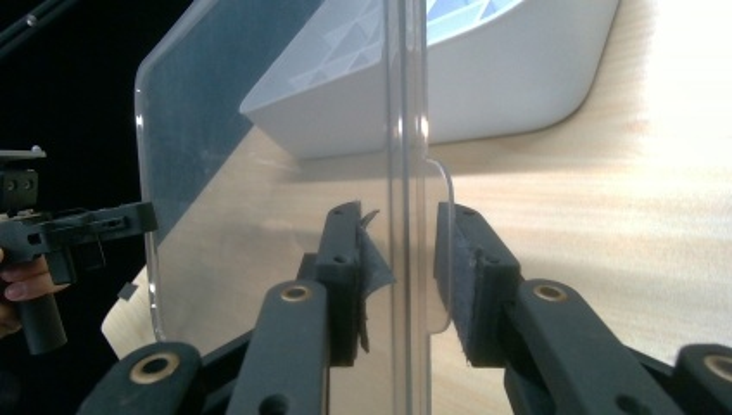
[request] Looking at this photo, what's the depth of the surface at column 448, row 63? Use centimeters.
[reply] Close to 21 centimeters.
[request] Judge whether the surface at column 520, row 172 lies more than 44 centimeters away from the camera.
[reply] no
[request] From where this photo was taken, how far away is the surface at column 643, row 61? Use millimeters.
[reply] Roughly 211 millimeters from the viewpoint.
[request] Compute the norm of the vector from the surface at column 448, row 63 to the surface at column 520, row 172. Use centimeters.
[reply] Somewhere around 7 centimeters.
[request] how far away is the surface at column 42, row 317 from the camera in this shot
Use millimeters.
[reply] About 312 millimeters.
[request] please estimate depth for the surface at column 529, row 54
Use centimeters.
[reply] I'd estimate 19 centimeters.
